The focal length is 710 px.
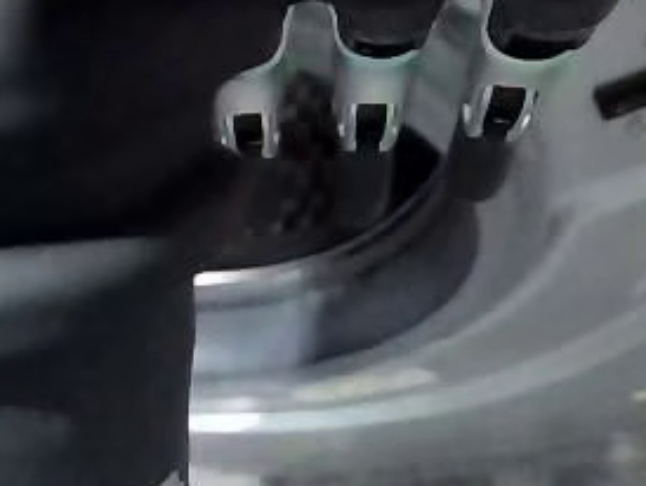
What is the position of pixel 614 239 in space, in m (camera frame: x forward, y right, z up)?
(0.248, 0.096, 0.000)

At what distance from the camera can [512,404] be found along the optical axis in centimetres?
38.1

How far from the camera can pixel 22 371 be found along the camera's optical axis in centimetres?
5.6

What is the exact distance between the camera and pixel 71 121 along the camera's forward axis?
0.051m

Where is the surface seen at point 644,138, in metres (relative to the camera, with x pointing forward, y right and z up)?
(0.204, 0.085, 0.027)

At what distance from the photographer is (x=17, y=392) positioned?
57 millimetres

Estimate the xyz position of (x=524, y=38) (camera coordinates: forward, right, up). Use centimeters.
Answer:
(12.0, 3.1, 3.1)

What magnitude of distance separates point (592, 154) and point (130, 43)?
0.181 m

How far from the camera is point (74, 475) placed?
62 mm

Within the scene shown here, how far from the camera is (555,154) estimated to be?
0.209 m

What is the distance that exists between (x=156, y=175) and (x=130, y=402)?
2.1 cm

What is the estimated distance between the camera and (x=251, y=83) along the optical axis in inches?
5.54

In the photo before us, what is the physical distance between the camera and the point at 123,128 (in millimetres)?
54

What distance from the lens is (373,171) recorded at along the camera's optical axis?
0.181 m

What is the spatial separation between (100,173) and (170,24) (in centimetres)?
1.2

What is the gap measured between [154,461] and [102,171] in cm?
3.0
